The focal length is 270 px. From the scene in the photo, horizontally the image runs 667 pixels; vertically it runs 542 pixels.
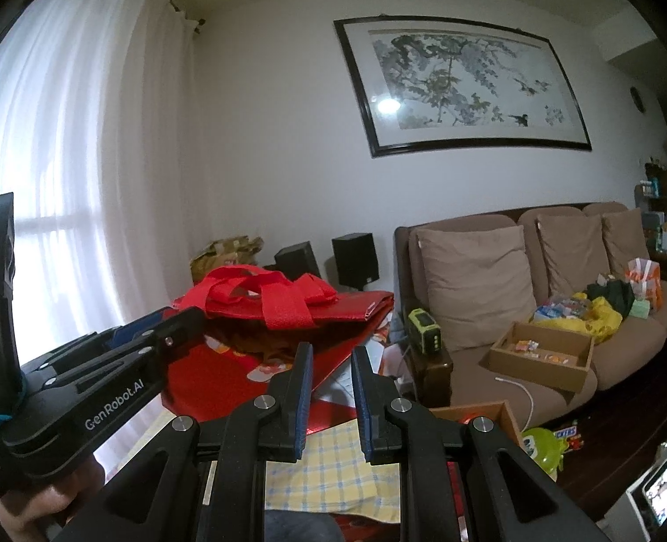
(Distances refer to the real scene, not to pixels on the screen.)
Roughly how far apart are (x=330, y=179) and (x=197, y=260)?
0.750m

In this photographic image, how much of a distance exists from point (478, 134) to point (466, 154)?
156 millimetres

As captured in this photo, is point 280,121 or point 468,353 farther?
point 280,121

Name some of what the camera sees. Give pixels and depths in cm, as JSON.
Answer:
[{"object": "bag", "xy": [294, 314], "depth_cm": 14.5}, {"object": "brown sofa", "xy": [514, 279], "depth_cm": 99.5}]

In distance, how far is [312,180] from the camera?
1327mm

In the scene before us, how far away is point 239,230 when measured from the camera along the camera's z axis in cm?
137.9

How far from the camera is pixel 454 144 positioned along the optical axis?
1244 millimetres

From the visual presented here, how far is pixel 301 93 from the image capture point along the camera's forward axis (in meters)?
1.236

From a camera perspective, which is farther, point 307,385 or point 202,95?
point 202,95

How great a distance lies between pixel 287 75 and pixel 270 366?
157.9 centimetres

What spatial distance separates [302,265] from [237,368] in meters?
0.947

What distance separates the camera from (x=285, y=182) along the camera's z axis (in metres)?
1.331

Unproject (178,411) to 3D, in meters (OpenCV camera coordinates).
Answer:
(-0.087, 0.078, 0.119)

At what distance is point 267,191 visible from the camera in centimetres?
134.1

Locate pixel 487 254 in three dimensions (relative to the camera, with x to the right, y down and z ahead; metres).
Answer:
(0.663, -0.075, 1.037)

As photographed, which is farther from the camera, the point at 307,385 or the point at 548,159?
the point at 548,159

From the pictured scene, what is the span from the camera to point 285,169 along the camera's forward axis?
1.319 meters

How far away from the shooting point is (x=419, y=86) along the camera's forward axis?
1.194 meters
